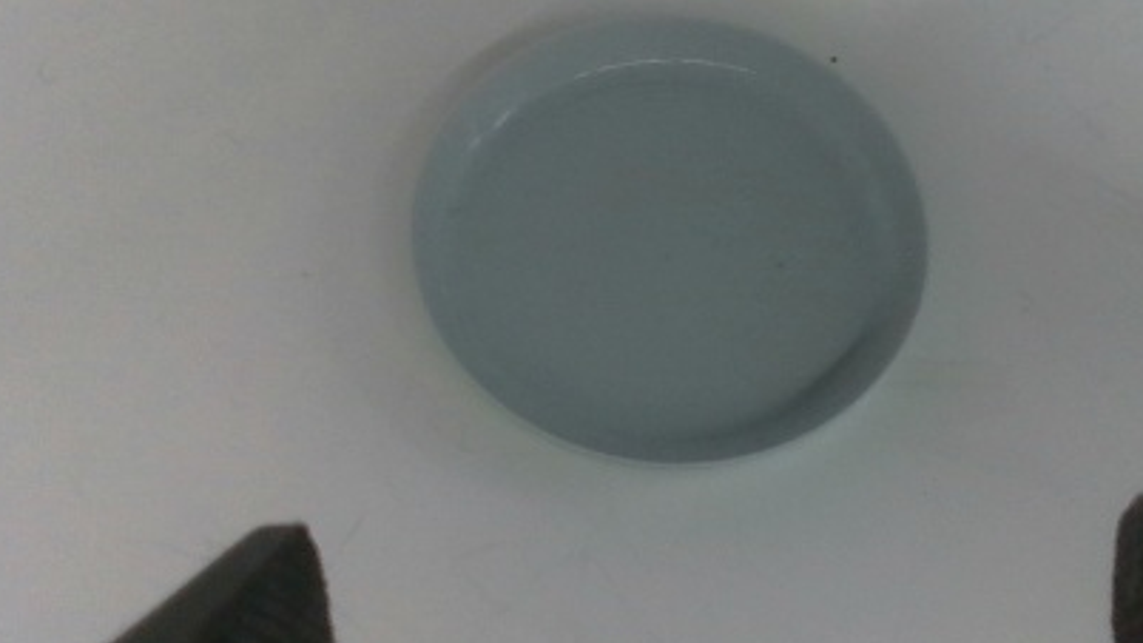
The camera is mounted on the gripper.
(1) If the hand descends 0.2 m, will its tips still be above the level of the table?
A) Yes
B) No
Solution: A
